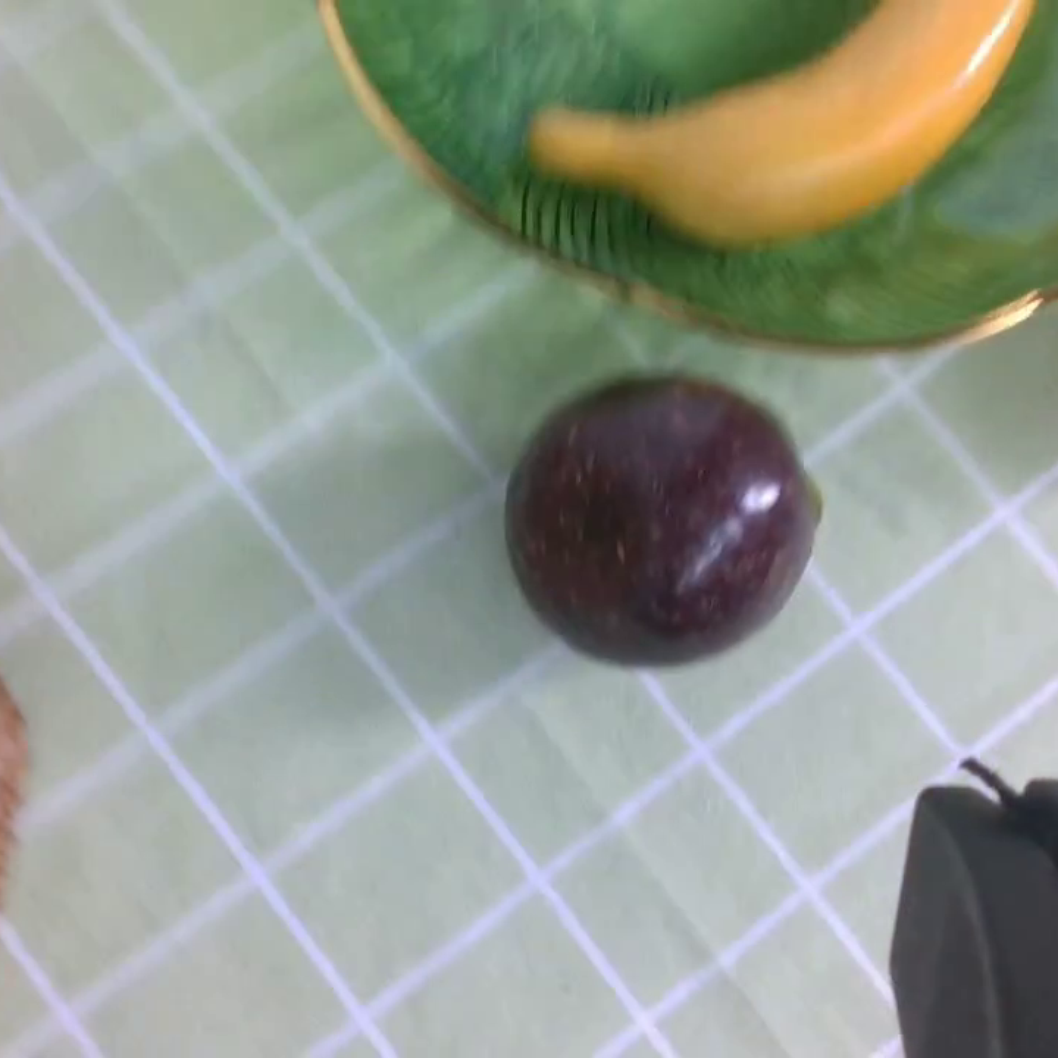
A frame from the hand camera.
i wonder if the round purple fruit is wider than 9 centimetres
no
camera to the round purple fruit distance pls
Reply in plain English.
Looks like 25.5 centimetres.
